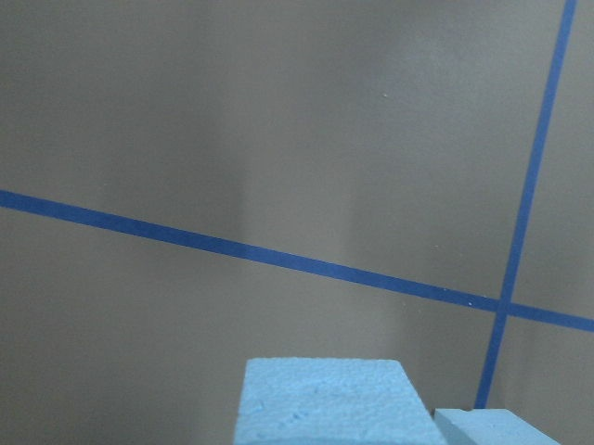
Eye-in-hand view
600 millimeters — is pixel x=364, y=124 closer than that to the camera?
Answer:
yes
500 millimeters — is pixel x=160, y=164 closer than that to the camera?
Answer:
yes
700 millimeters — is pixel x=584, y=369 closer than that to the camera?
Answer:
yes
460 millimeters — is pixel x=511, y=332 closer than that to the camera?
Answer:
yes
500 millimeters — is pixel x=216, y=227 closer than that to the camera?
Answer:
yes
